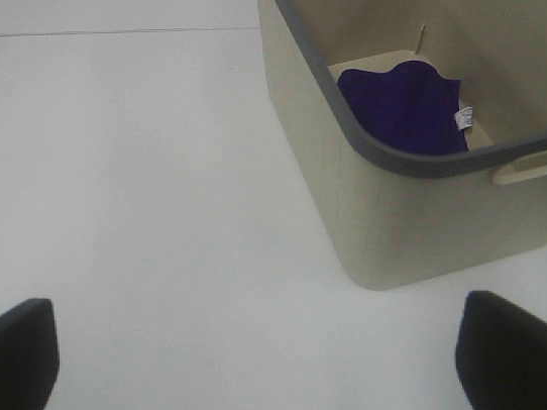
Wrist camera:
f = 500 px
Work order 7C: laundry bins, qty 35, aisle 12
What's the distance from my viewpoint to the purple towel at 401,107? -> 0.577 metres
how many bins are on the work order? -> 35 bins
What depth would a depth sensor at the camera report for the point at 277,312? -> 0.476 metres
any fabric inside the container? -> Yes, there's a piece of dark fabric inside it.
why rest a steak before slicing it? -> Resting helps the meat hold onto its juices when it's cut.
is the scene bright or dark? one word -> Bright
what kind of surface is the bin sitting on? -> It's on a plain, smooth white surface.
